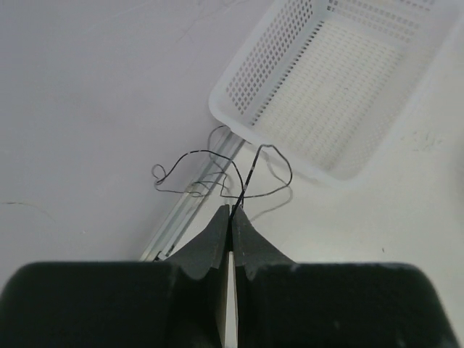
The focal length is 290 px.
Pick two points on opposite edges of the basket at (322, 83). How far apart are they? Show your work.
Actual span ≈ 27.2 cm
Edges: (263, 16), (413, 106)
Span in pixels = sqrt((413 - 263)^2 + (106 - 16)^2) = 175 px
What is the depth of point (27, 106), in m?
0.23
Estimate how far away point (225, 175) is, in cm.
53.0
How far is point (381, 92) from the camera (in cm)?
50.1
